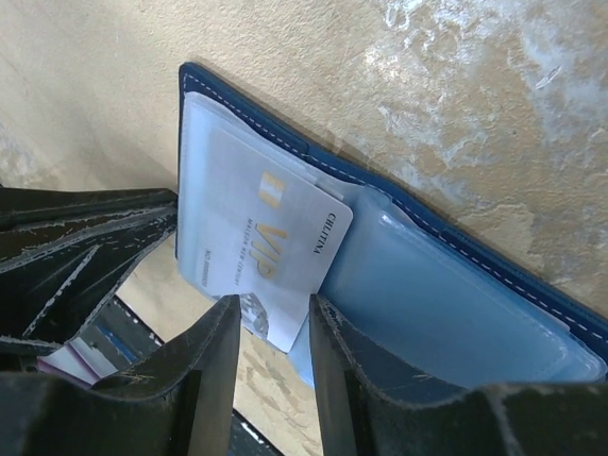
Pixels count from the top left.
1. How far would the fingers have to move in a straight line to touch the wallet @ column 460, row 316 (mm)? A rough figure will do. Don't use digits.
sixty-three millimetres
